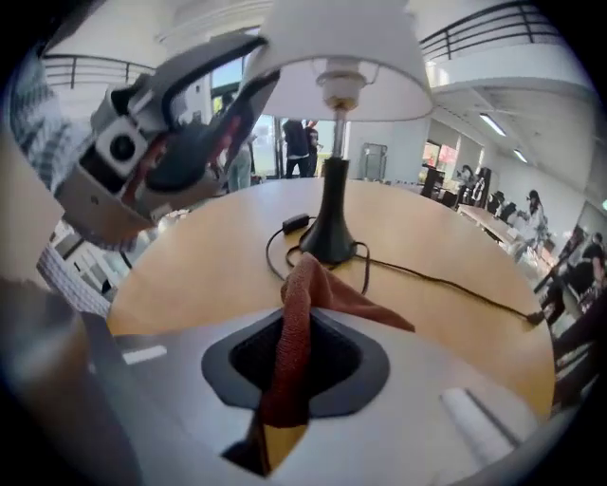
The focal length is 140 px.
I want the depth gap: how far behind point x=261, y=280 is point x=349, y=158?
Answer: 2861 millimeters
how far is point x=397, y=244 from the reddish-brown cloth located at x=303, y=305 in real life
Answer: 210 millimeters
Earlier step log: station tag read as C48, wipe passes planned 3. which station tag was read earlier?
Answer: The station tag was C48.
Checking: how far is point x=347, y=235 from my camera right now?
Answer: 195 millimeters
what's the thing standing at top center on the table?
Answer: a table lamp
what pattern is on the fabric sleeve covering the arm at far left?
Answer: checkered
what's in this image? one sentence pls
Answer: A wrist-camera view of a round wooden table with a lamp, a cloth and robot grippers in a bright room, with people in the background.
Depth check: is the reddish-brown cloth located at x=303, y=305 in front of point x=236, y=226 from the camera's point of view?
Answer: yes
